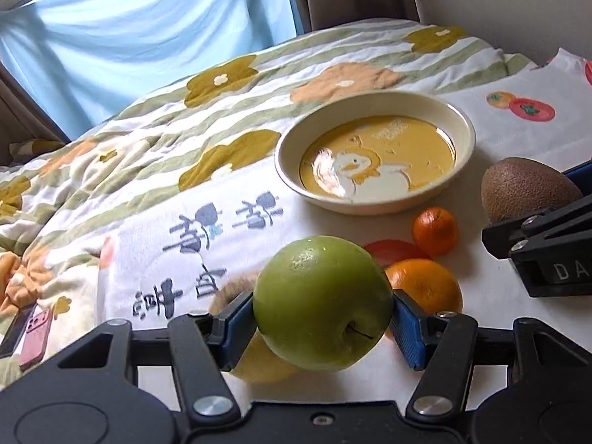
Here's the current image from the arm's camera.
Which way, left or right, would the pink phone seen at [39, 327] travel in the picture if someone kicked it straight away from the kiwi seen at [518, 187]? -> Left
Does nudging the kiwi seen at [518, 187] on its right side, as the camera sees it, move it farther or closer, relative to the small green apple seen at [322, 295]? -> Closer
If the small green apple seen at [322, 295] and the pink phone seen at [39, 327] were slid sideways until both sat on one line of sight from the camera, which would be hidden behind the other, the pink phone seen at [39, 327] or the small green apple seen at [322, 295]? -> The pink phone
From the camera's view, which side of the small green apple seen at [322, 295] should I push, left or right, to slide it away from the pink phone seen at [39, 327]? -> Left
